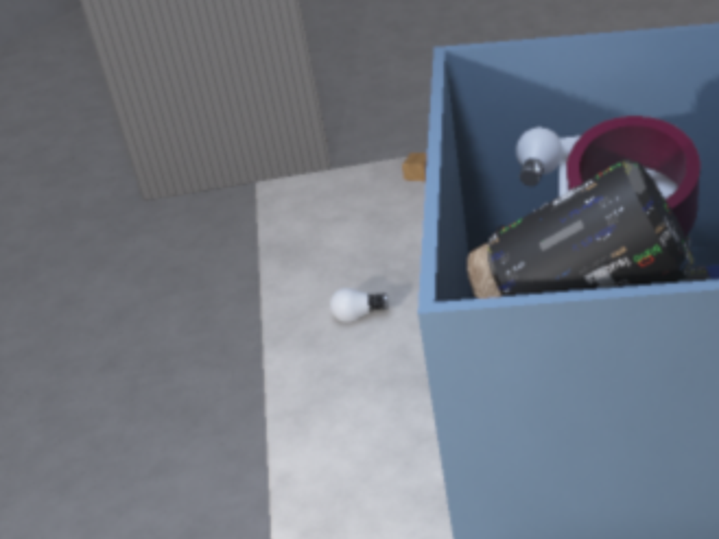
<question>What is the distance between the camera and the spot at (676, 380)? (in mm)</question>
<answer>633 millimetres</answer>
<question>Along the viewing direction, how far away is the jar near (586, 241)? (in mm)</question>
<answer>641 millimetres</answer>
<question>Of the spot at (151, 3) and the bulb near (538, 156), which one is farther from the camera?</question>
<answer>the spot at (151, 3)</answer>
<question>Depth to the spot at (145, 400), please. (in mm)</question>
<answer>1946 millimetres</answer>
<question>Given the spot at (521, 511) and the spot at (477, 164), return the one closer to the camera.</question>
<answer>the spot at (521, 511)</answer>
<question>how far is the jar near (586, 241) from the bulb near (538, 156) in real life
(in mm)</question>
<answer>227 millimetres</answer>
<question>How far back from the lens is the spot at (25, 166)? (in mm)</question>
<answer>2782 millimetres</answer>
